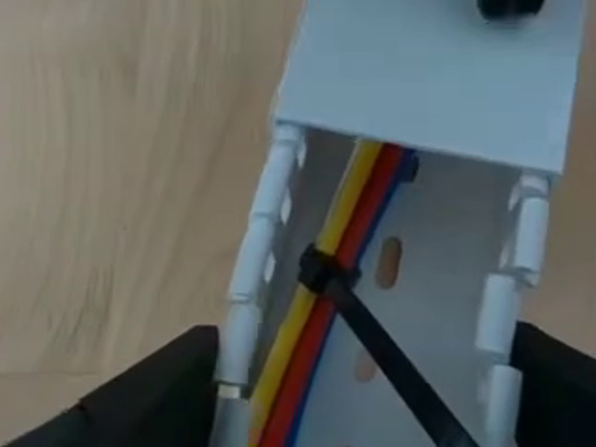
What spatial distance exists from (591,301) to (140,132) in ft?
0.387

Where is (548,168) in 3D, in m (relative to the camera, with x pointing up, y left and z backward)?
(0.009, -0.039, -0.094)

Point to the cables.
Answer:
[279,416]

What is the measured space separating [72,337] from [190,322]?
28 millimetres

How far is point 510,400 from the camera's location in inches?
3.68

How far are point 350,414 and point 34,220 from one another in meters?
0.090

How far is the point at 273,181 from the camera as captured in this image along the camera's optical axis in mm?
106

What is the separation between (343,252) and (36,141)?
0.287ft

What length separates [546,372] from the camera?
3.46 inches

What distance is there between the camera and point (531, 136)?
0.314ft

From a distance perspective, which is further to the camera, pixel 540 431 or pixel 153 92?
pixel 153 92

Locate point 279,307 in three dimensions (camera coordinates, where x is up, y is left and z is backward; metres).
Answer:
(-0.018, 0.004, -0.131)

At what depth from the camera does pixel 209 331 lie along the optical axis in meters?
0.103

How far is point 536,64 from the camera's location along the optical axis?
0.328 ft

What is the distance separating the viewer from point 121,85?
16.6 cm

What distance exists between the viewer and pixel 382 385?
0.426 feet

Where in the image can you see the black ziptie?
(431, 410)

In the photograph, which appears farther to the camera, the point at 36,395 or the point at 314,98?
the point at 36,395

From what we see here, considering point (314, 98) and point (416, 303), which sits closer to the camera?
point (314, 98)
